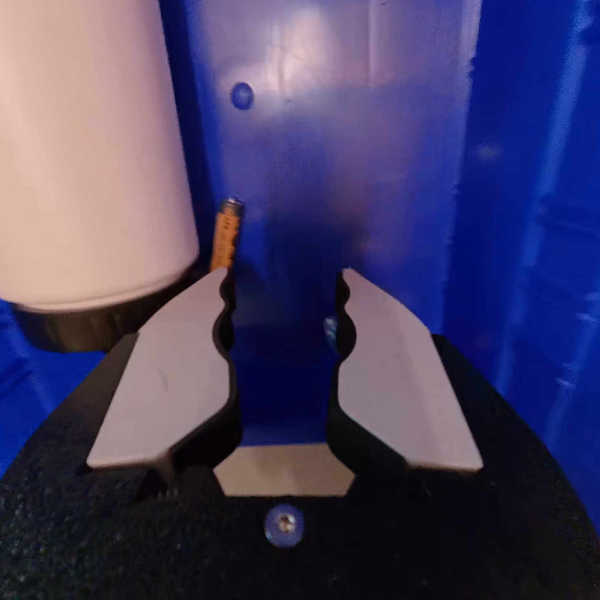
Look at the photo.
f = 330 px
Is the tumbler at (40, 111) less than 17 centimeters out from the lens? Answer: yes
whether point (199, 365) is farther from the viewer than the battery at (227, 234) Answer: no
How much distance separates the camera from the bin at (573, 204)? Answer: about 0.098 meters
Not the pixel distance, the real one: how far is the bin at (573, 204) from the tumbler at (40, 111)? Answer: about 0.145 meters
